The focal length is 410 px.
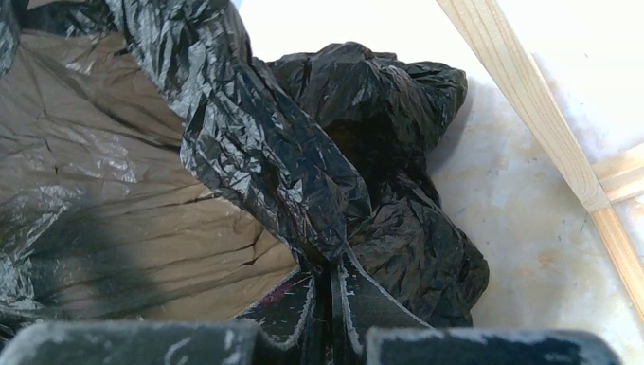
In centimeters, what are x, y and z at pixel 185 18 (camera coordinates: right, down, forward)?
(-3.5, -4.2, 10.7)

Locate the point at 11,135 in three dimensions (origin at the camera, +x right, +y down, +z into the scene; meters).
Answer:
(-0.121, -0.019, 0.165)

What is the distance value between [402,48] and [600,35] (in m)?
0.18

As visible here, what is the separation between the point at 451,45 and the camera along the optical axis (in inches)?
14.86

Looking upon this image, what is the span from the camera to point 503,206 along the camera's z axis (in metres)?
0.29

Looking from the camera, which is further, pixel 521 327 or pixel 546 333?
pixel 521 327

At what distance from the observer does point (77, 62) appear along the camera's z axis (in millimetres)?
153

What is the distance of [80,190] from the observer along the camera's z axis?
0.18m

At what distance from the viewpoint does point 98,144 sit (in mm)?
179

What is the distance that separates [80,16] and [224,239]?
10.9cm

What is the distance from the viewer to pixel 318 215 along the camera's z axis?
0.10m

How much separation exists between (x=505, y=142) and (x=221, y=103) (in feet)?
0.86

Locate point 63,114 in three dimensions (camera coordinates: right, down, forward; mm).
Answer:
(-104, -27, 169)

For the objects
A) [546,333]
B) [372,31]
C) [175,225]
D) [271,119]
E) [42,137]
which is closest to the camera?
[546,333]

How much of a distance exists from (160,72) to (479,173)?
26.5 centimetres

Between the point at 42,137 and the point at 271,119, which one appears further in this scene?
the point at 42,137

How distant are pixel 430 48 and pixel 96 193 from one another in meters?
0.32

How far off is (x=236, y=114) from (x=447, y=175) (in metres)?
0.26

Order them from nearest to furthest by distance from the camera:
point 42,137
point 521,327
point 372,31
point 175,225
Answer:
point 42,137, point 175,225, point 521,327, point 372,31

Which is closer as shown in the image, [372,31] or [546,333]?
[546,333]

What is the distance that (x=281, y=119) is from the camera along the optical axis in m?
0.10

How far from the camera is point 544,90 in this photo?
0.14 metres

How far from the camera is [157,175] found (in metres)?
0.19
